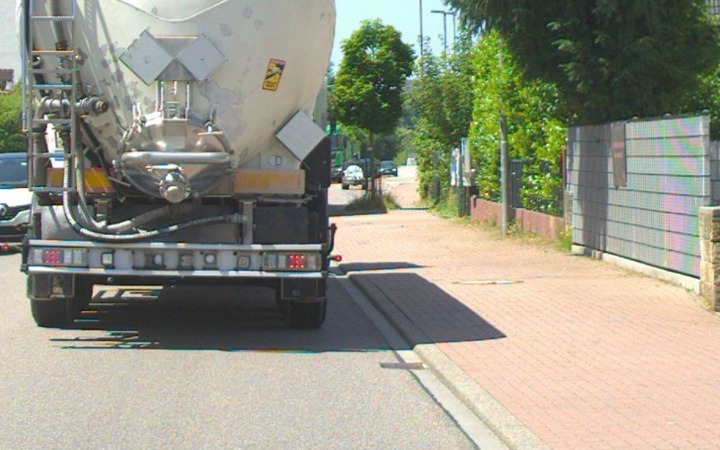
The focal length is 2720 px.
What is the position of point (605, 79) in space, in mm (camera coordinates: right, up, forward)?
(3144, 1850, 35004)

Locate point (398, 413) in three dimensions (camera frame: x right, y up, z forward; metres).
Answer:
(0.23, -1.10, 16.03)

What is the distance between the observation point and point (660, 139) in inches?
1263

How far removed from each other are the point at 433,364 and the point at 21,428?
227 inches

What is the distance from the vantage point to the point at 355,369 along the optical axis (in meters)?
19.3

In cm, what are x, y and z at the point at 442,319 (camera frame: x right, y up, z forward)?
(74, -83, 2435)

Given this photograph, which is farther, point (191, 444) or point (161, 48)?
point (161, 48)

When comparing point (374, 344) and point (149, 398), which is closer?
point (149, 398)

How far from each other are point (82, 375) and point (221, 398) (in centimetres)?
195

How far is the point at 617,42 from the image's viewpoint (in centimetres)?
3432

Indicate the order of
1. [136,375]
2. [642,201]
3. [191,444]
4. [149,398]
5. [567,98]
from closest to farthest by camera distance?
[191,444] < [149,398] < [136,375] < [642,201] < [567,98]

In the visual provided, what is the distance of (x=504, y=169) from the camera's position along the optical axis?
57.6 metres

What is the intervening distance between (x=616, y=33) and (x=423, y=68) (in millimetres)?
39293

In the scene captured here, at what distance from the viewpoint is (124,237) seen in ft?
66.5

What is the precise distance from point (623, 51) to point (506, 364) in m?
15.5

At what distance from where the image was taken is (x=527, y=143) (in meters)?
46.2

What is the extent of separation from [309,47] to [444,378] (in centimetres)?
334

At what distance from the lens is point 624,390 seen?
17124 millimetres

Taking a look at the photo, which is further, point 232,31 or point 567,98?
point 567,98

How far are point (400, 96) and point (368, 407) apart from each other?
57048mm

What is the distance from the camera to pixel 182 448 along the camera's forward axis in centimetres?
1397

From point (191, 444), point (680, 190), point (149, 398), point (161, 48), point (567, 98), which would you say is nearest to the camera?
point (191, 444)

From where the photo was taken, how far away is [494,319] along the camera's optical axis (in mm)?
23988
